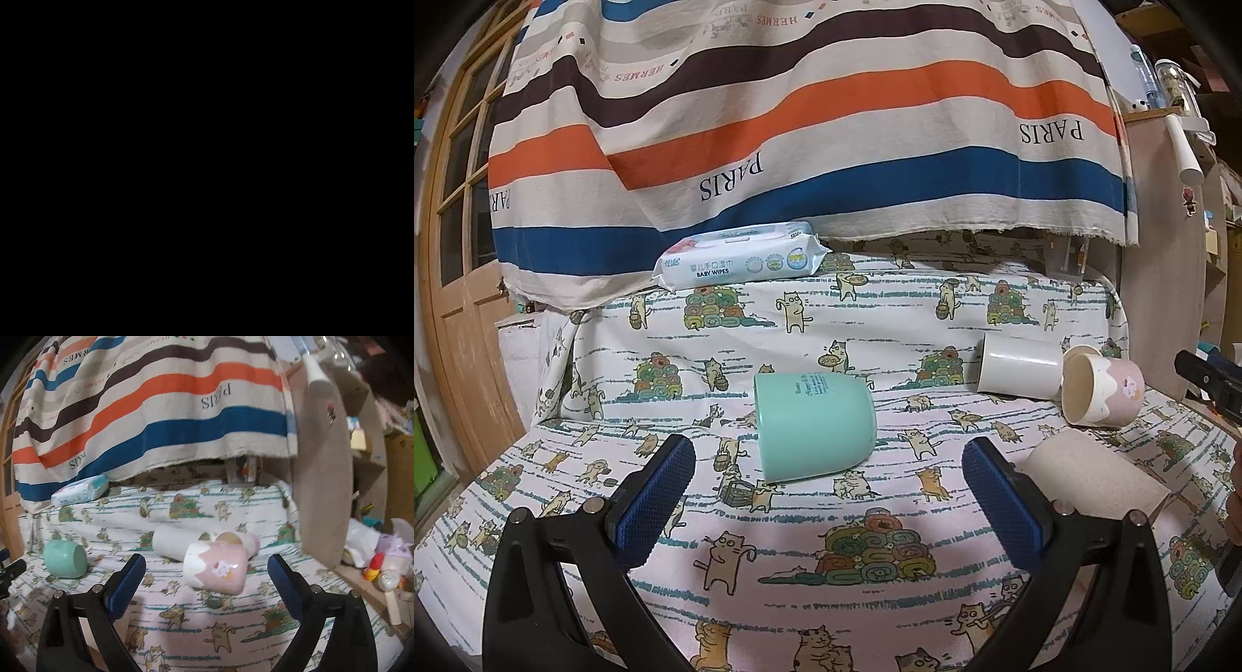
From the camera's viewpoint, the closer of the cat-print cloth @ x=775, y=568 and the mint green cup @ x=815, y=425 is the cat-print cloth.
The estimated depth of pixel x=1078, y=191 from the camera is 31.0 cm.
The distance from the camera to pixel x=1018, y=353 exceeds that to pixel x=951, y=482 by 10.8 cm.
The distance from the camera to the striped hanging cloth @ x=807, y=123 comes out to 35.8 cm.
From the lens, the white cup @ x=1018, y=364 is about 34.2 cm away.
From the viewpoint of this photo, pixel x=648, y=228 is 37.9 cm away.
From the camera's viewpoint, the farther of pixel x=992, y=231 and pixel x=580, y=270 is pixel x=992, y=231.
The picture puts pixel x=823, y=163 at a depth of 38.2 cm.
